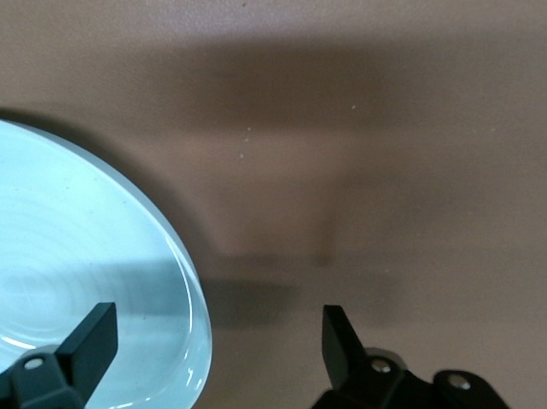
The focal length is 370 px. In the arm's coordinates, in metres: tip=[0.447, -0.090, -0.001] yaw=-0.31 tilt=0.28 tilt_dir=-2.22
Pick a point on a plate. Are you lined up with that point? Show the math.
Plate: at (49, 235)
Where the gripper would land: (226, 301)
Gap right in the image ≈ -0.078 m
Gap up in the image ≈ 0.034 m
Image right, in the arm's axes = (cos(yaw), sin(yaw)) = (cos(-0.31), sin(-0.31)) = (0.952, -0.305)
Image up, in the arm's axes = (-sin(yaw), cos(yaw)) = (0.305, 0.952)
Move = gap right × image right + gap up × image up = -0.078 × (0.952, -0.305) + 0.034 × (0.305, 0.952) = (-0.064, 0.056) m
Goal = tip + move = (0.447, -0.090) + (-0.064, 0.056) = (0.383, -0.034) m
Length of the move = √((-0.064)² + 0.056²) = 0.085 m
Lined up (within 0.02 m)? 0.085 ≥ 0.02, so no
